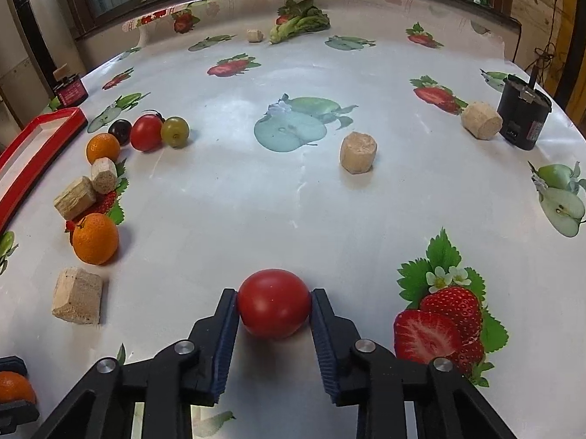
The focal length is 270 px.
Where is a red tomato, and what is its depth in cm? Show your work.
Pixel: (274, 302)
Endpoints: (237, 304), (311, 304)
Apparent span = 311 - 237 = 74 px
Actual span ≈ 3.2 cm
Distance = focal length · actual span / apparent span = 270 · 3.2 / 74 = 11.7 cm
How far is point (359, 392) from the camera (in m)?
0.07
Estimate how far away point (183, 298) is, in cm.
13.9
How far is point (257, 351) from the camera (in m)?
0.12
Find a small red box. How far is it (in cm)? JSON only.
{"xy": [70, 92], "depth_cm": 34.2}
